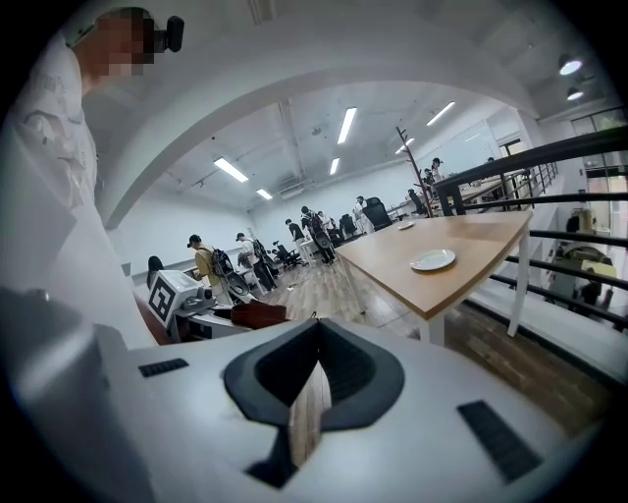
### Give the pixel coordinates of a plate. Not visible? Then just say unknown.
x=432, y=258

